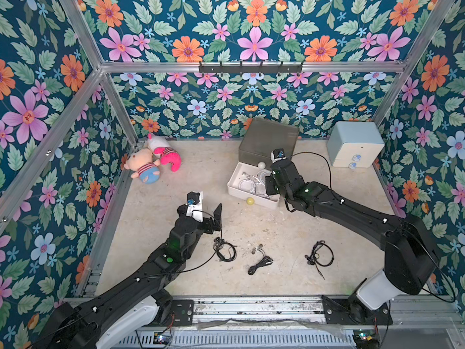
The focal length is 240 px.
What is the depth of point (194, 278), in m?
0.823
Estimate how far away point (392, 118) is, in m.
1.066
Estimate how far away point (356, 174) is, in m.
1.098
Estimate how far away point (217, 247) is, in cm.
88.4
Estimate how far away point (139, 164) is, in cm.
104.3
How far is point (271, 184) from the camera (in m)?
0.779
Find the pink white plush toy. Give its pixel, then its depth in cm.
(161, 147), 106.2 cm
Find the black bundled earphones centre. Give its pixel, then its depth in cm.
(266, 260), 84.9 cm
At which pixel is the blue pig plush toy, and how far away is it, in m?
(140, 160), 1.052 m
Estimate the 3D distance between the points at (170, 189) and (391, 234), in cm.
83.1
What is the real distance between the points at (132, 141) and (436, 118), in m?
1.292
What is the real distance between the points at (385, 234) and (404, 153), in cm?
68.2
